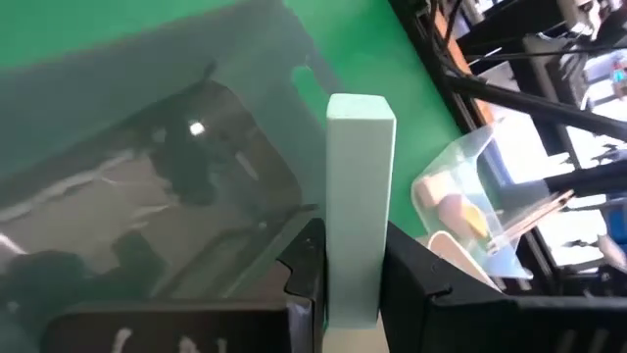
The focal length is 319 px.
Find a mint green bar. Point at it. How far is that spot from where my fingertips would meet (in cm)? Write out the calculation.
Where the fingertips would meet: pixel (345, 235), depth ≈ 11.0 cm
Mint green bar: pixel (359, 187), depth ≈ 7.4 cm
Ahead = object depth - fingertip depth = 7.4 - 11.0 = -3.6 cm
Right of the fingertips ≈ 0.0 cm
Down from the fingertips ≈ -1.7 cm
Total distance = √(ahead² + right² + down²) = √((-3.6)² + 0.0² + (-1.7)²) = 4.0 cm
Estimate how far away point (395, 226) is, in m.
0.094
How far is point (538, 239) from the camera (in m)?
0.535
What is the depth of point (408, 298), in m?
0.067
